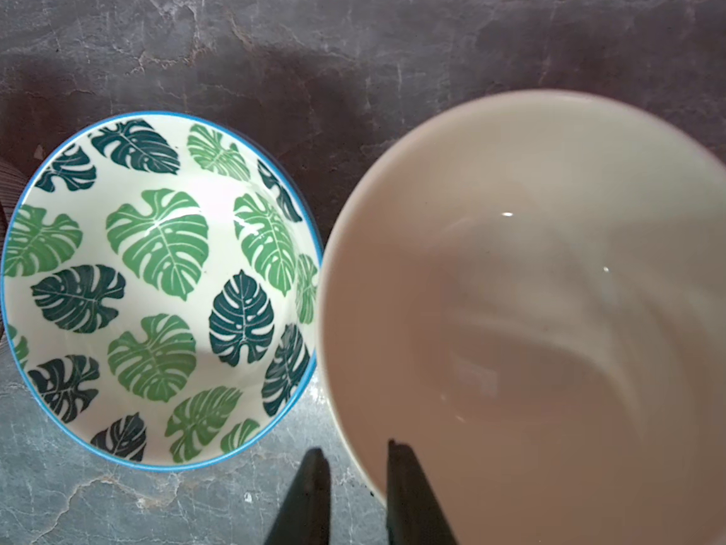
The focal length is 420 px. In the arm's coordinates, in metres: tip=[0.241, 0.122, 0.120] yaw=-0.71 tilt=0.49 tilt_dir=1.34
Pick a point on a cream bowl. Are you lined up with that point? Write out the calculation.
Cream bowl: at (563, 331)
Going straight down, the gripper lands at: (371, 432)
Error right in the image ≈ 0.061 m
Error up in the image ≈ 0.014 m
Image right, in the arm's axes = (cos(yaw), sin(yaw)) = (cos(-0.71), sin(-0.71)) = (0.758, -0.652)
Image up, in the arm's axes = (-sin(yaw), cos(yaw)) = (0.652, 0.758)
Move = error right · image right + error up · image up = 0.061 · (0.758, -0.652) + 0.014 · (0.652, 0.758) = (0.055, -0.029) m
New position = tip + move = (0.241, 0.122) + (0.055, -0.029) = (0.296, 0.093) m
Distance to move = √(0.055² + (-0.029)²) = 0.062 m
Lined up (within 0.02 m)? 0.062 ≥ 0.02, so no
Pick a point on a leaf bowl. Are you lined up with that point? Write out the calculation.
Leaf bowl: at (164, 249)
Going straight down, the gripper lands at: (371, 432)
Error right in the image ≈ -0.112 m
Error up in the image ≈ 0.038 m
Image right, in the arm's axes = (cos(yaw), sin(yaw)) = (cos(-0.71), sin(-0.71)) = (0.758, -0.652)
Image up, in the arm's axes = (-sin(yaw), cos(yaw)) = (0.652, 0.758)
Move = error right · image right + error up · image up = -0.112 · (0.758, -0.652) + 0.038 · (0.652, 0.758) = (-0.060, 0.102) m
New position = tip + move = (0.241, 0.122) + (-0.060, 0.102) = (0.181, 0.224) m
Distance to move = √((-0.060)² + 0.102²) = 0.118 m
Lined up (within 0.02 m)? 0.118 ≥ 0.02, so no
